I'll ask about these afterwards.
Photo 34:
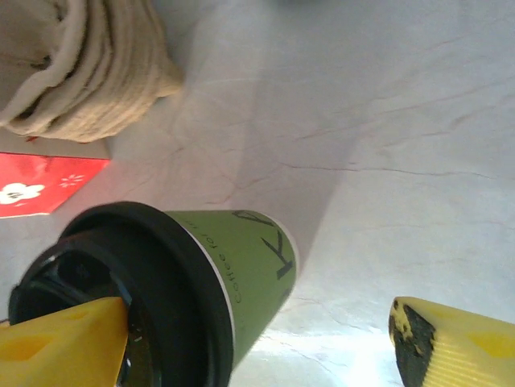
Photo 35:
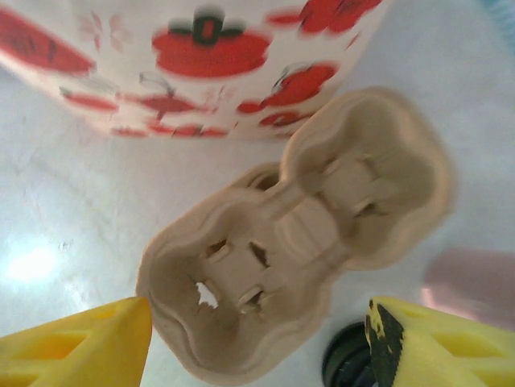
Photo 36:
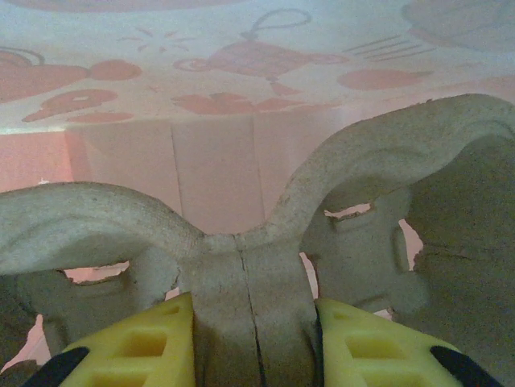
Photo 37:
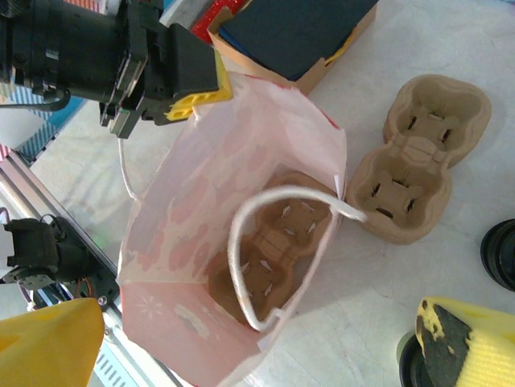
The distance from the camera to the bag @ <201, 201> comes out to 0.33 m.
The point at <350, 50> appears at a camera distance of 0.54 m.
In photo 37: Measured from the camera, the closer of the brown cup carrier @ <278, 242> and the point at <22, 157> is the brown cup carrier @ <278, 242>.
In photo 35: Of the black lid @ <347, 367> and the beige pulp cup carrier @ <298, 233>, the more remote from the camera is the black lid.
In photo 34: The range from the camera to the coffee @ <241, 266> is 0.12 m.
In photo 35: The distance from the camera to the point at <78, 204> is 0.32 m.
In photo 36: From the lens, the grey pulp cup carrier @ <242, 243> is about 0.07 m away.
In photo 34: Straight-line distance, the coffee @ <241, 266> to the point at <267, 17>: 0.16 m.
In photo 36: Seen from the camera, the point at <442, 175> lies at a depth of 0.11 m.
